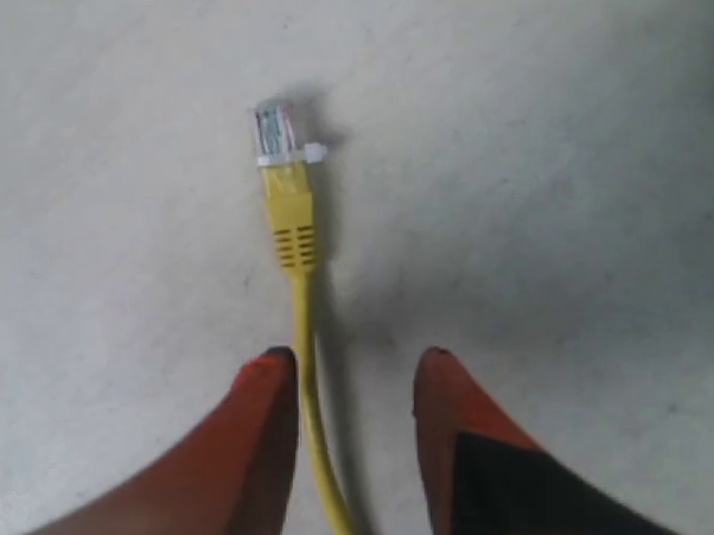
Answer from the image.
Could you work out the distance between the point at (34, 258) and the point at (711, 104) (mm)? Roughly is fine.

Around 172 mm, point to point.

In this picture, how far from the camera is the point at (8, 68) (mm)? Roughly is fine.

Roughly 140 mm from the viewpoint.

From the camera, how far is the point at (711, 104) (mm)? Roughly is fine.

I'd say 146 mm.

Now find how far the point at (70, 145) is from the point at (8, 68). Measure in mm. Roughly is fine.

My estimate is 23 mm.

